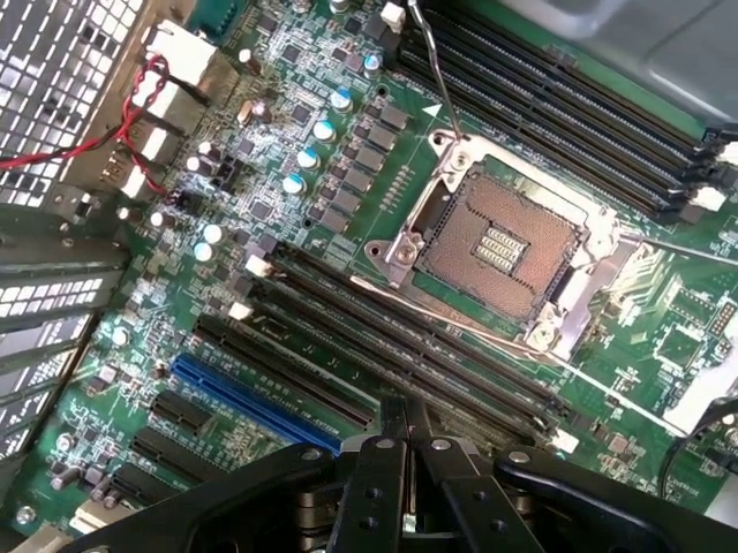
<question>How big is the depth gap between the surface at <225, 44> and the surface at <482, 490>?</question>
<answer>0.112 m</answer>
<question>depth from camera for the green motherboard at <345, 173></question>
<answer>0.200 m</answer>
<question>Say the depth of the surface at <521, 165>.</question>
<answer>0.197 m</answer>
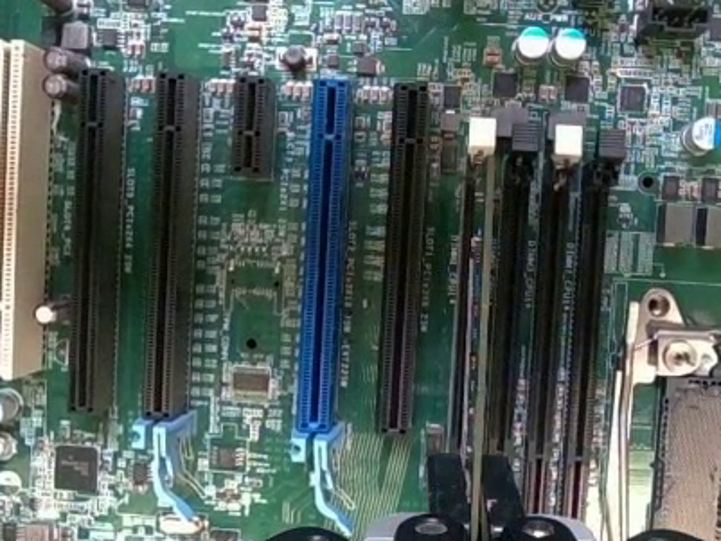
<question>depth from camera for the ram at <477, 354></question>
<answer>0.181 m</answer>
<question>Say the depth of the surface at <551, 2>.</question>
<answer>0.182 m</answer>
